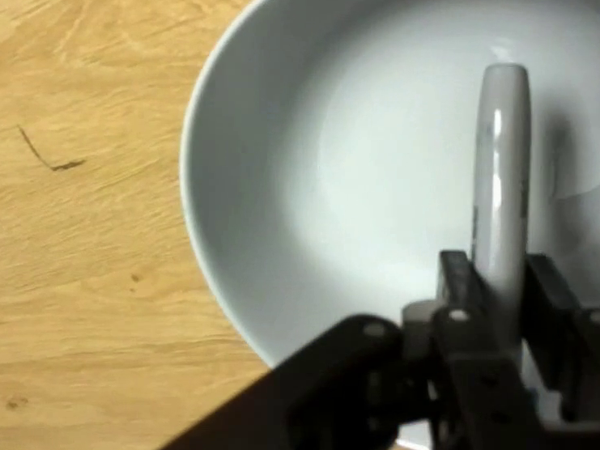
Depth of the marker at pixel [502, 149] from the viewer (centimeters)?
14.8 centimeters
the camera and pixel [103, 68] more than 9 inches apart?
yes
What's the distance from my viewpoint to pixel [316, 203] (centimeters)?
24.0 centimeters
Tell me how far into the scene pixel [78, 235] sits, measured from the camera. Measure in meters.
0.338 meters
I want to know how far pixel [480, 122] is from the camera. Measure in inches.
6.1 inches
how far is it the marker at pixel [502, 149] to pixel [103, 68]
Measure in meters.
0.194 meters
